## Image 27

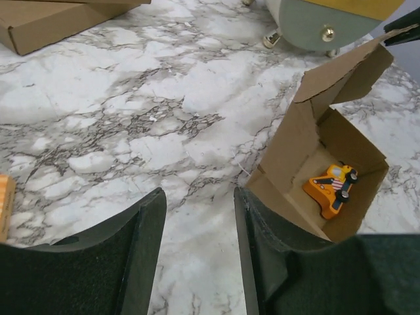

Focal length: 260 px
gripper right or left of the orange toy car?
left
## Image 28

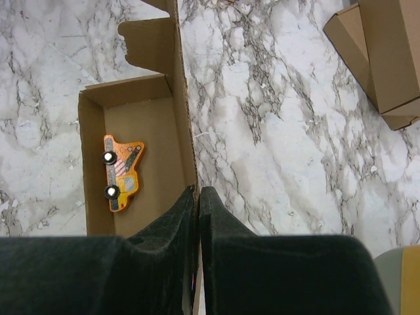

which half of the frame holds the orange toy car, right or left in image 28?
left
